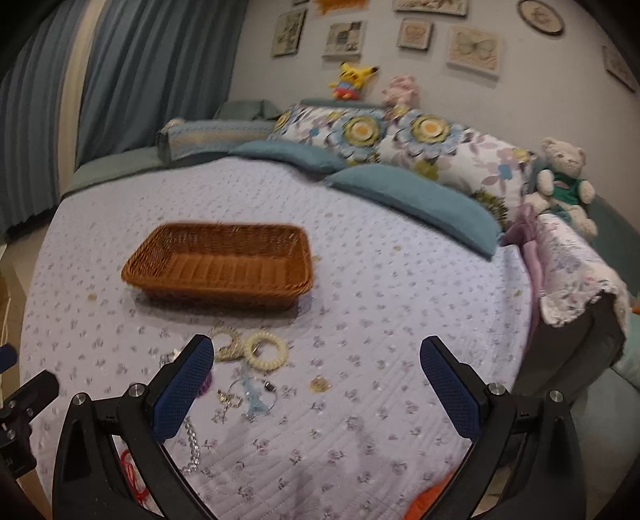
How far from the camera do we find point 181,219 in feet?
1.83

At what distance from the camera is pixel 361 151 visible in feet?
3.35

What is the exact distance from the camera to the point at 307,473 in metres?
0.16

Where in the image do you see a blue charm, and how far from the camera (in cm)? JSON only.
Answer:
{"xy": [254, 394], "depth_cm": 23.3}

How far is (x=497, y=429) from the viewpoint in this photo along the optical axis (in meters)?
0.04

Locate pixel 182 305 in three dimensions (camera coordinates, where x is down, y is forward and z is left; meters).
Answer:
(0.059, 0.329, 0.207)

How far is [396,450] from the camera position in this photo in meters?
0.19

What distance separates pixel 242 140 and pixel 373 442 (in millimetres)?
1489

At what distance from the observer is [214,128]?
1132 millimetres

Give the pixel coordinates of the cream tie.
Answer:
[266, 350]

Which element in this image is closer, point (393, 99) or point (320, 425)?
point (320, 425)

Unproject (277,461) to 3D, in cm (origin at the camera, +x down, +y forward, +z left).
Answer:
(17.9, 17.0, 3.8)

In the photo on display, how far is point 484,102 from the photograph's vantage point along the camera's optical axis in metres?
0.79

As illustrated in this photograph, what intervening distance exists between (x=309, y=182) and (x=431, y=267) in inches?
23.12

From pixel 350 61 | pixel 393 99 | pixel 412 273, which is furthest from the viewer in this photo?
pixel 350 61

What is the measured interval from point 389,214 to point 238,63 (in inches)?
94.97

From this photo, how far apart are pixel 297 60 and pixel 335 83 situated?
1.846 feet

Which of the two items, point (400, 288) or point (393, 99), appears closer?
point (400, 288)

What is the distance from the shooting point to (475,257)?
1.933ft
